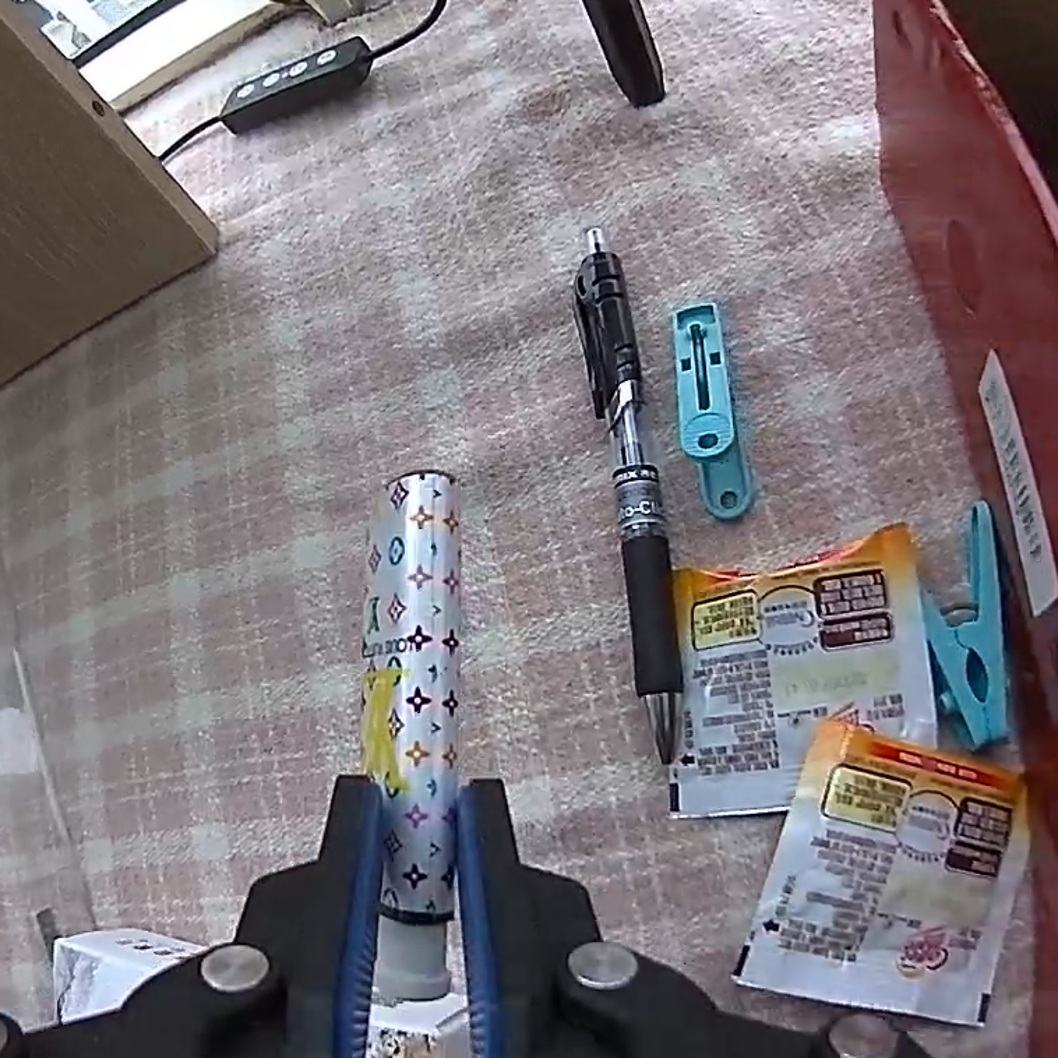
Q1. Point to a teal clip, then give the depth in cm.
A1. x=706, y=408, 17.8 cm

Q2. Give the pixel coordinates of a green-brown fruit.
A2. No green-brown fruit in view, so I can't say.

Q3. is there a black pen here
Reply YES or NO.
A3. YES

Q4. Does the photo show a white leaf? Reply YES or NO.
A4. NO

Q5. Locate a blue clothespin with one point.
A5. x=974, y=638

Q6. Do you have the patterned white tube in sight? Reply YES or NO.
A6. YES

